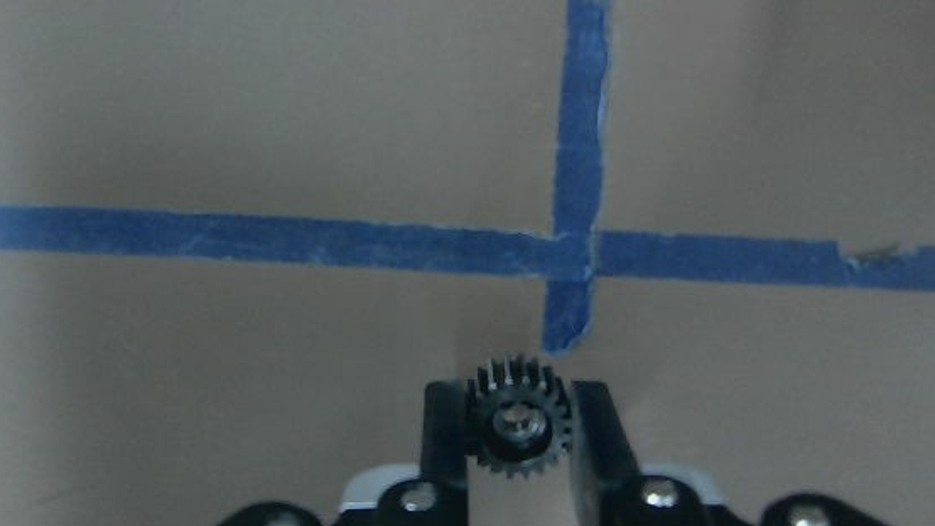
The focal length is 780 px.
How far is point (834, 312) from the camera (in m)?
0.165
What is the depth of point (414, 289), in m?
0.164
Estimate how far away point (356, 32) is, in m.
0.155
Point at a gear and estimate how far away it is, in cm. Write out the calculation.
Position in the image: (515, 398)
Edges: (516, 358), (521, 474)
Apparent size = sqrt((521 - 516)**2 + (474 - 358)**2) = 116 px
Actual size ~ 2.1 cm
Distance from the camera = focal length * actual size / apparent size = 780 * 2.1 / 116 = 14.1 cm
